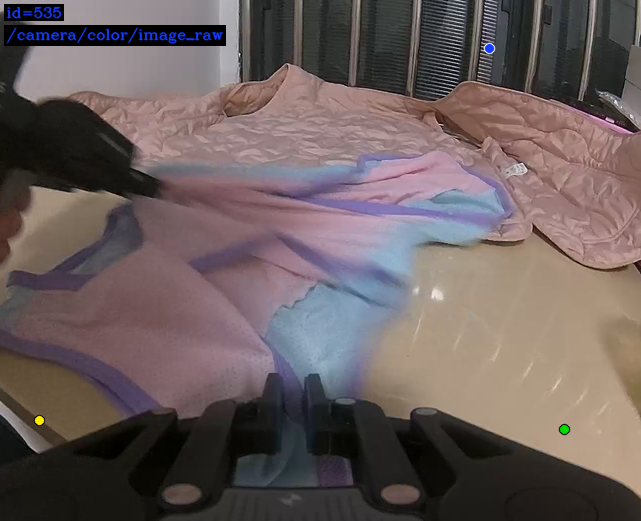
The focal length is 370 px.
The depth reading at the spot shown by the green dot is 15.5 centimeters.
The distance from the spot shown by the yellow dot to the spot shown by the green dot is 28.2 centimeters.
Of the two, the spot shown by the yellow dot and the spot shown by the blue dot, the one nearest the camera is the spot shown by the yellow dot.
